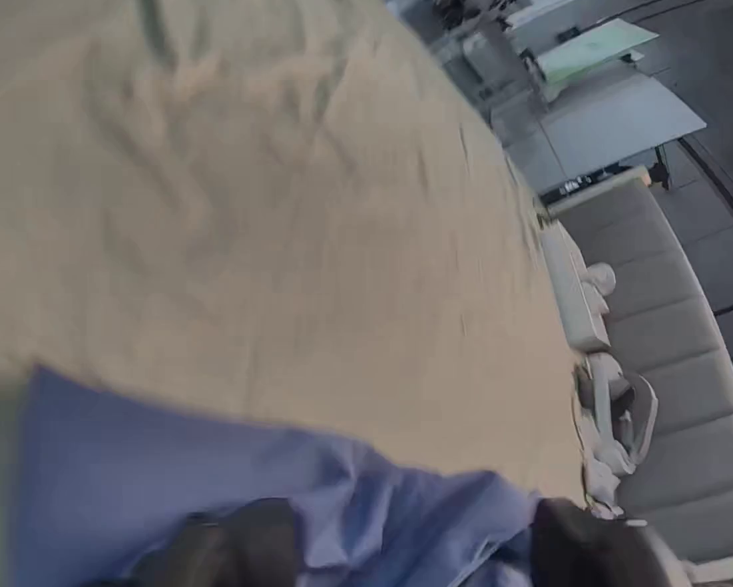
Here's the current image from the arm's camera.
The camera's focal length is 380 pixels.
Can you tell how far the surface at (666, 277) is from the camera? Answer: It's 776 millimeters away.
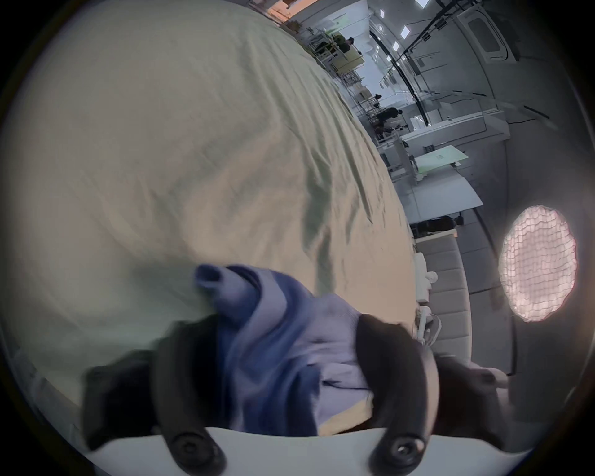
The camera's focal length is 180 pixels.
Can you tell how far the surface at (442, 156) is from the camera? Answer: It's 2881 millimeters away.
